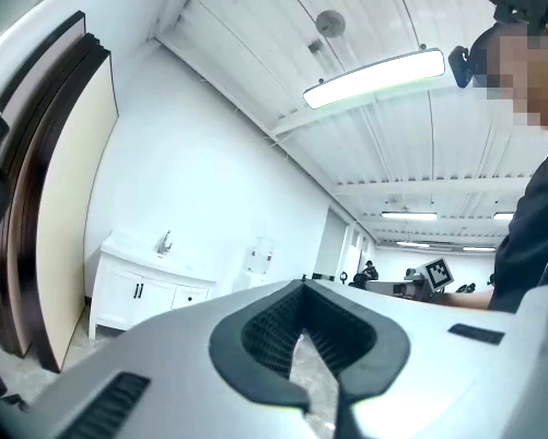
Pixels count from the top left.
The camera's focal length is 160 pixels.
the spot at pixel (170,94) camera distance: 148 centimeters
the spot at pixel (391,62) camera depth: 66 centimeters
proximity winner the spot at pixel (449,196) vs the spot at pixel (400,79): the spot at pixel (400,79)
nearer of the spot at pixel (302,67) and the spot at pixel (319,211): the spot at pixel (302,67)
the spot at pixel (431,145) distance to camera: 143 centimeters
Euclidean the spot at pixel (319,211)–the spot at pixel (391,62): 304 centimeters
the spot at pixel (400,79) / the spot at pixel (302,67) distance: 103 centimeters
